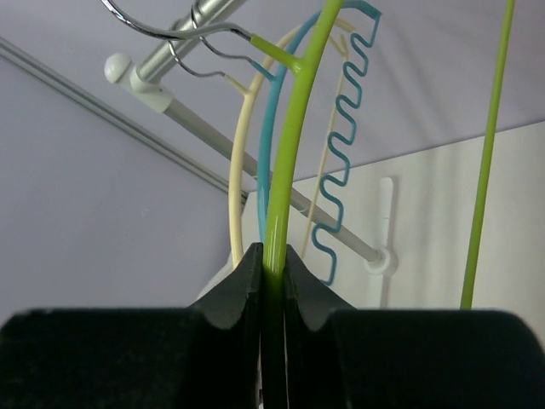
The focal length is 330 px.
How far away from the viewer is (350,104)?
2.002 ft

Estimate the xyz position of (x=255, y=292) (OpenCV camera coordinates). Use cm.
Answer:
(-0.6, 2.3, 9.0)

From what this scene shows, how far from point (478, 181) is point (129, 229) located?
796mm

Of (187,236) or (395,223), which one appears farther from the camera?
(187,236)

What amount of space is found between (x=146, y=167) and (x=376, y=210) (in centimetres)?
61.9

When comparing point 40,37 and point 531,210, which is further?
point 40,37

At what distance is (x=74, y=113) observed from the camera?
80.4cm

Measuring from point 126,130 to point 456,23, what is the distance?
772mm

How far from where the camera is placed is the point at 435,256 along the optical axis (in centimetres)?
57.2

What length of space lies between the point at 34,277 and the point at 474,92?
3.035 feet

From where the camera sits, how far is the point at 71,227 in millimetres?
772

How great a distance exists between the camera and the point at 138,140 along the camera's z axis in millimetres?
903

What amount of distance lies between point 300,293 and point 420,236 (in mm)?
583

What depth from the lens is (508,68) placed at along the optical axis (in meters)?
0.482

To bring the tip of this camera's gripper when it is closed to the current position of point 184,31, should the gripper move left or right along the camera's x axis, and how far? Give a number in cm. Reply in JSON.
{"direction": "left", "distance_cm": 6.5}

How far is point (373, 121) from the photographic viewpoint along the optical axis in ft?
2.142

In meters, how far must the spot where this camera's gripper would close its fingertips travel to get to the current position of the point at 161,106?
0.247

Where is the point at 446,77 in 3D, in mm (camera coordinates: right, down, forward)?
(269, -207, 521)

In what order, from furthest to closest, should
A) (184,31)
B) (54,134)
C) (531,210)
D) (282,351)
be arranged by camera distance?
(54,134)
(531,210)
(184,31)
(282,351)

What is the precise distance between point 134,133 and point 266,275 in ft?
2.928

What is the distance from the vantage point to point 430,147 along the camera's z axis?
68.2 cm

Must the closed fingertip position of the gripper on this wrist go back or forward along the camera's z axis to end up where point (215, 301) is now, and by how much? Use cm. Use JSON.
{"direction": "back", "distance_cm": 6.5}

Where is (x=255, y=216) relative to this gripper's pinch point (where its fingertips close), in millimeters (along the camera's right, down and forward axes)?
(-59, 4, 868)

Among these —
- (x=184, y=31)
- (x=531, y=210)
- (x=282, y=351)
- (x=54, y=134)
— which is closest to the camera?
(x=282, y=351)

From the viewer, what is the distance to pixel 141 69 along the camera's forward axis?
29.6cm

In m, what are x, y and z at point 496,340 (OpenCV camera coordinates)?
(0.021, 0.013, 0.032)

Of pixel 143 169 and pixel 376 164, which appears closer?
pixel 376 164
